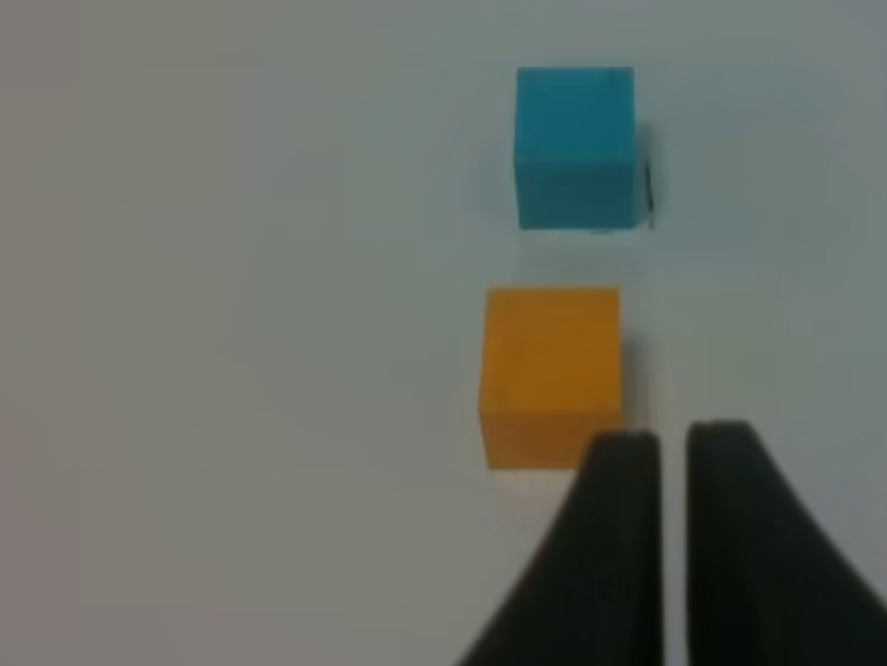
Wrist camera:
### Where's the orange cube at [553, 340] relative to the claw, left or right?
Left.

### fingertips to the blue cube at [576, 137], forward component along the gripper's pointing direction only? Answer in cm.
Roughly 29.2 cm.

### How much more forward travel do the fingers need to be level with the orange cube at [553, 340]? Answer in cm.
Roughly 22.5 cm.

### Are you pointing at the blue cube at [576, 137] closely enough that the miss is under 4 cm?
No.

